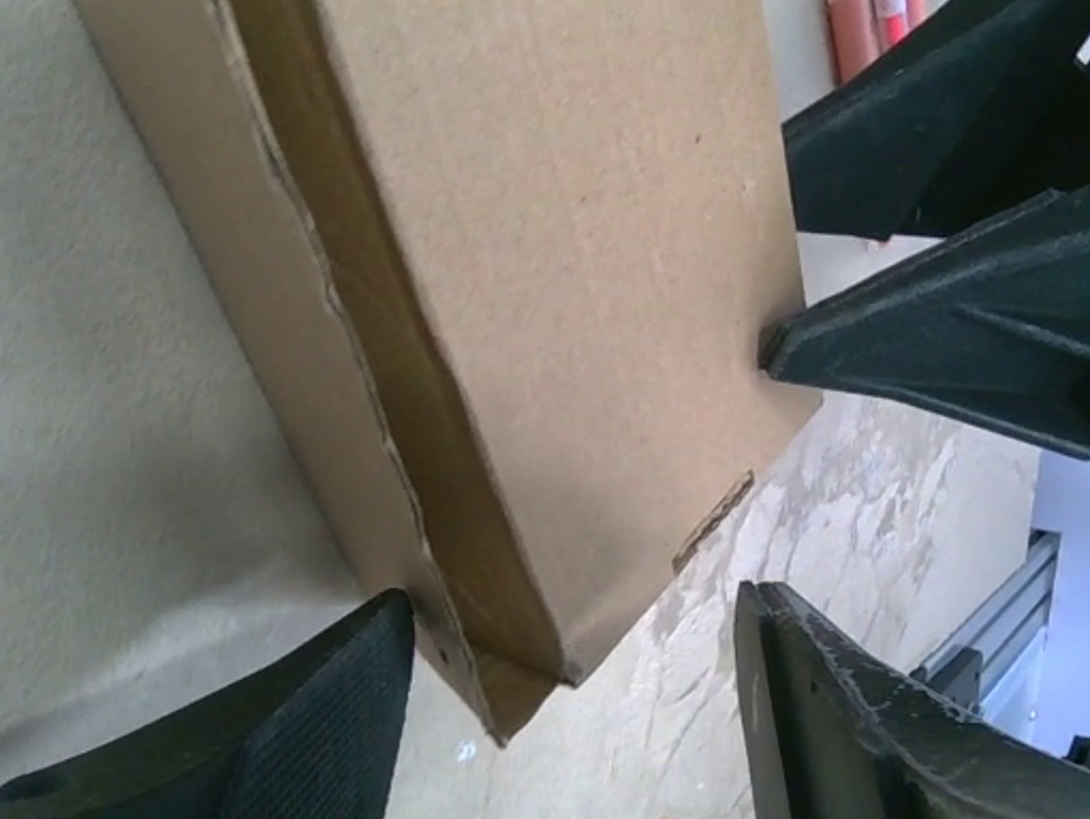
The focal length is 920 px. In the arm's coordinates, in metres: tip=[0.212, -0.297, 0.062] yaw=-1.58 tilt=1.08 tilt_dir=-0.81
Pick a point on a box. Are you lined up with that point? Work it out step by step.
Box: pixel (454, 112)
Spot straight below the gripper: (586, 597)
Gap right in the picture ≈ -0.030 m
Gap up in the picture ≈ 0.071 m
Picture right, in the arm's axes = (cos(yaw), sin(yaw)) = (cos(-1.58), sin(-1.58)) = (-0.009, -1.000)
Picture up, in the arm's axes = (-sin(yaw), cos(yaw)) = (1.000, -0.009)
Move = gap right · picture right + gap up · picture up = -0.030 · (-0.009, -1.000) + 0.071 · (1.000, -0.009) = (0.071, 0.029) m
Target = tip + move = (0.212, -0.297) + (0.071, 0.029) = (0.283, -0.268) m
Length of the move = √(0.071² + 0.029²) = 0.077 m
Lined up (within 0.02 m)? 0.077 ≥ 0.02, so no
